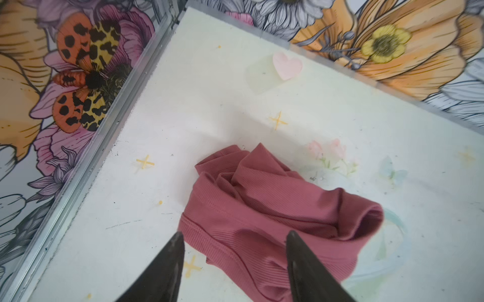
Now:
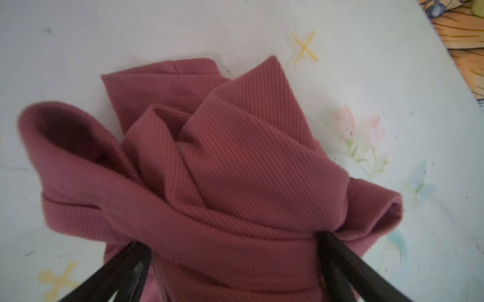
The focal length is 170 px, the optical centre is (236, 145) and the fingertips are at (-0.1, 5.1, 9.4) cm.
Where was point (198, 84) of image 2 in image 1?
[232, 157]
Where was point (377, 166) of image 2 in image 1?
[349, 169]
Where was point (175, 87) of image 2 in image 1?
[224, 161]
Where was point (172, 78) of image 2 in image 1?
[221, 158]
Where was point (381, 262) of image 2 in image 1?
[383, 236]
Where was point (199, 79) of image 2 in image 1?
[232, 155]
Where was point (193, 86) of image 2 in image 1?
[231, 158]
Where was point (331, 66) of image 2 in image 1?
[296, 123]
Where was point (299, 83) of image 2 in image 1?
[280, 138]
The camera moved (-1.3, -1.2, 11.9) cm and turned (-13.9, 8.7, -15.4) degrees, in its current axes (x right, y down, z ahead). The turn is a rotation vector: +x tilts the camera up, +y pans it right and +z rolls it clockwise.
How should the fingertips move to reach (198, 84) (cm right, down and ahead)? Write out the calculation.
Same point in image 1: (232, 157)
Lens distortion: small, but non-square pixels can throw off triangulation
Depth by eye ~ 10.8 cm
Right of the camera ~ -2.4 cm
Down from the camera ~ -3.6 cm
Offset = (right, down, depth) - fingertips = (-2.4, -3.6, 10.8) - (-0.1, 5.1, 9.4) = (-2.3, -8.7, 1.4) cm
Between the fingers? no
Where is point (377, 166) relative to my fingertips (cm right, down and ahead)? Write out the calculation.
Same point in image 1: (349, 169)
Lens distortion: small
Corrected for the turn = (349, 169) rotated by (13.9, -8.7, 15.4) degrees = (309, 151)
Disparity in x = 309 - 377 = -68 px
Pixels from centre = 309 - 236 = 73 px
Depth = (focal length * move right - pixels from centre * move ahead) / disparity = (170 * (-1.3) - 73 * 11.9) / (-68) = (-221 - 868.7) / (-68) = -1089.7 / (-68) = 16.0 cm
Right of the camera ~ 13.3 cm
Down from the camera ~ 1.8 cm
Offset = (right, down, depth) - fingertips = (13.3, 1.8, 16.0) - (-0.1, 5.1, 9.4) = (13.4, -3.3, 6.6) cm
Between the fingers? no
